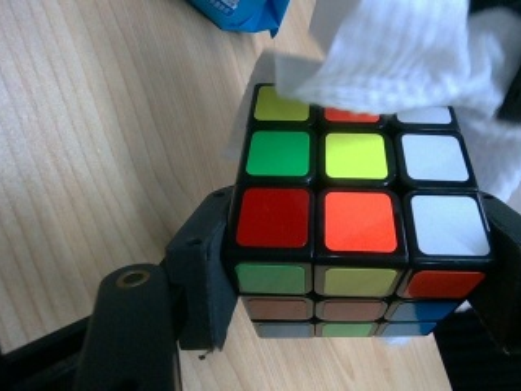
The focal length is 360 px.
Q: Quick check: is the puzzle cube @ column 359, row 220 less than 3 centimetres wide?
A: no
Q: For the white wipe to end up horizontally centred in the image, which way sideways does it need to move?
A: left
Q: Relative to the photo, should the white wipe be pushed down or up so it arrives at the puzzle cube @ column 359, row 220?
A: down
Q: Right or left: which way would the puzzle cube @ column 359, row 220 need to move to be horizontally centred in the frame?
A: left
